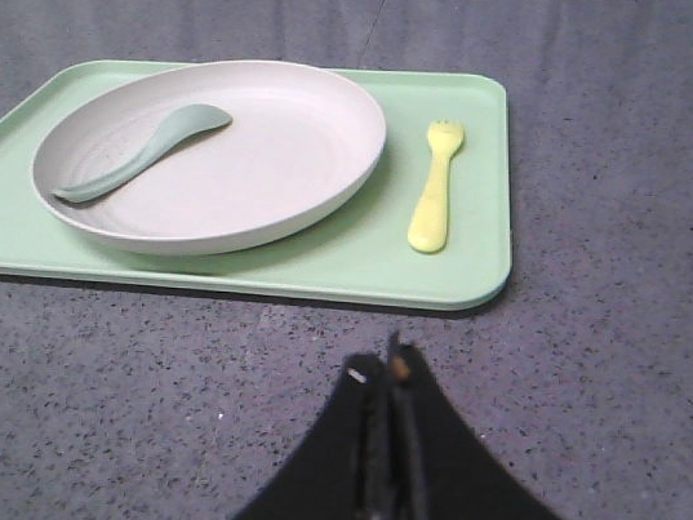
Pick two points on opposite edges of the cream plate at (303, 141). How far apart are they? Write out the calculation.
Real size ≈ 21.4 cm
Edge pixels: (35, 189), (385, 128)
Size in the image = sqrt((385 - 35)^2 + (189 - 128)^2) = 355 px
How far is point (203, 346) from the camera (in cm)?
31.1
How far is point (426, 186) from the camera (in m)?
0.40
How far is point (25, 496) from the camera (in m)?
0.25
